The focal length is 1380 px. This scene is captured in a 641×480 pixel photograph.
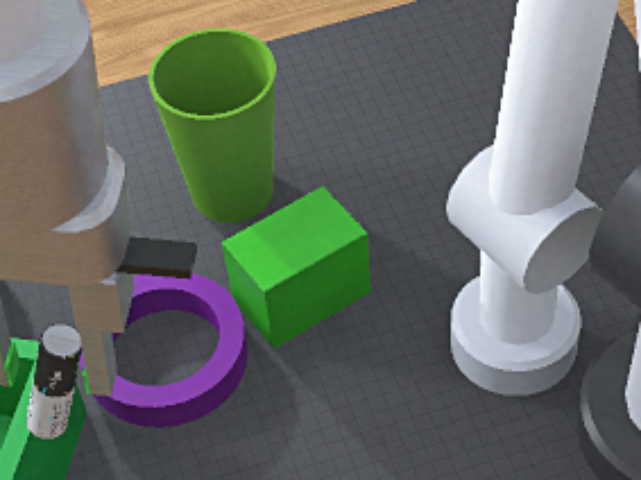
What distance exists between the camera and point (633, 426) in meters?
0.792

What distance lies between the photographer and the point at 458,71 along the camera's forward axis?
1.035 metres

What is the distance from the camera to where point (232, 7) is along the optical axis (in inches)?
83.10

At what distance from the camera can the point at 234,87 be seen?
0.940 metres
